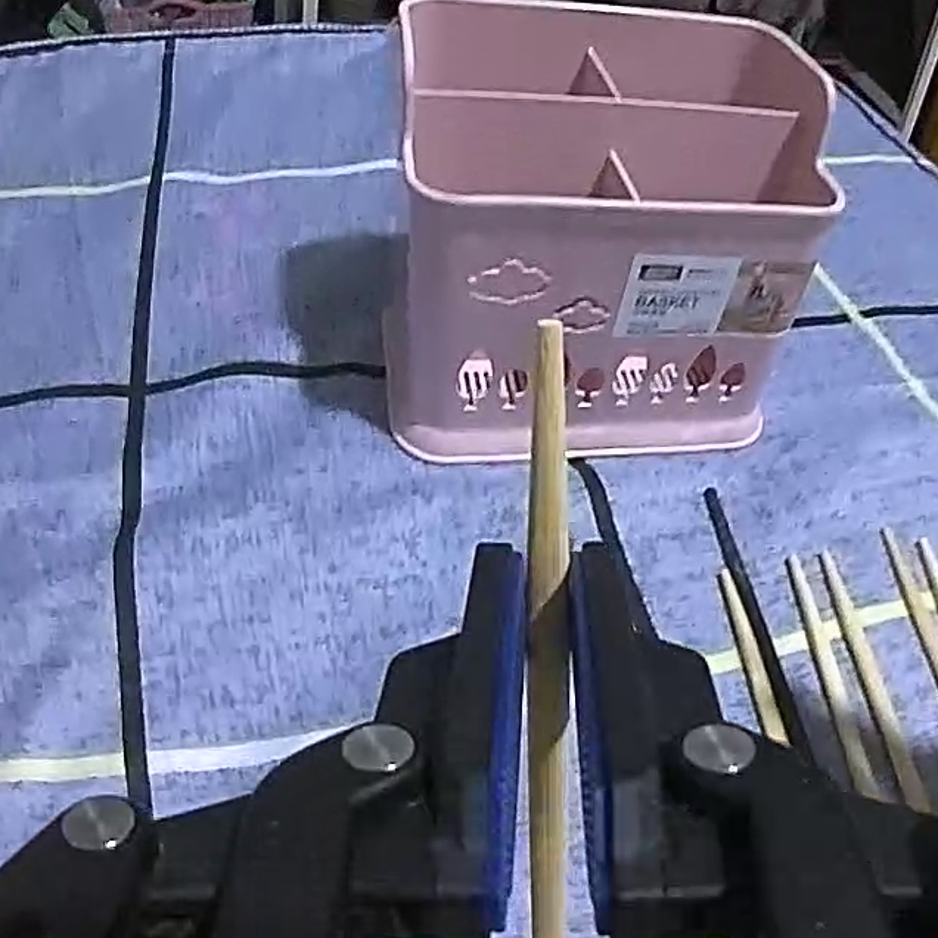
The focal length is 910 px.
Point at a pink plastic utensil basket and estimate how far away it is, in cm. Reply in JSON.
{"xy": [608, 173], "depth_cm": 30.9}
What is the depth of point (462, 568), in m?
0.291
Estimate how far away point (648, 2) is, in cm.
158.3
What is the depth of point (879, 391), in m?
0.388
